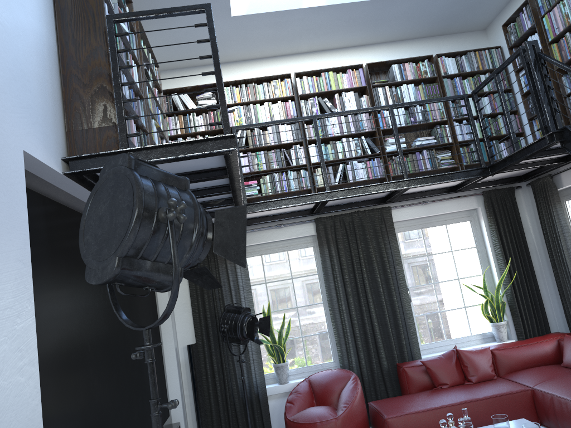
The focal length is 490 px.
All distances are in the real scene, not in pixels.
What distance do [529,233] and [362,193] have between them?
8.09 ft

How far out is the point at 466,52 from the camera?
6238 mm

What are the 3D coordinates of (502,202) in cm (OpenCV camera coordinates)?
(264, 10, 600)

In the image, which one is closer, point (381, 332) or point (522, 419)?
point (522, 419)

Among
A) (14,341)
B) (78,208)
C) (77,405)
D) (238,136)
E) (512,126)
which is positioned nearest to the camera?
(14,341)

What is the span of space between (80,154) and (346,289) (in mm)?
3668

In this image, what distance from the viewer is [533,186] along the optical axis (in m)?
5.88

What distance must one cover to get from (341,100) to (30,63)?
159 inches

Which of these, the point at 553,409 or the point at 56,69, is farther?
the point at 553,409

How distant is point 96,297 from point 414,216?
12.9ft

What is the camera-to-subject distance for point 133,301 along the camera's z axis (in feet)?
14.0

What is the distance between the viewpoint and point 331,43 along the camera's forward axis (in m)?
6.23

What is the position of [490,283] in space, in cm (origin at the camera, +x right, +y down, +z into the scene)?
(251, 109, 604)

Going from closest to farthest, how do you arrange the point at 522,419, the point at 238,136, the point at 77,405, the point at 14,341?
the point at 14,341 < the point at 77,405 < the point at 522,419 < the point at 238,136

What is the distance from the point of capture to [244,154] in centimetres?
593

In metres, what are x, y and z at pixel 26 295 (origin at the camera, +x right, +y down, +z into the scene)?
(-1.06, 0.41, 2.02)

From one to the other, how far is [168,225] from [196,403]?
176 inches

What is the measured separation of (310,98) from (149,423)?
12.6 ft

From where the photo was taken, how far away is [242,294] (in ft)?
18.5

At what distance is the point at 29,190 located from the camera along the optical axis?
8.15 feet

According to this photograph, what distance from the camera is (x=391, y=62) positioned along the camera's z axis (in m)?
6.13

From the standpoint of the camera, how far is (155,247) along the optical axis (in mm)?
1371

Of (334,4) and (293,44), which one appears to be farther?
(293,44)
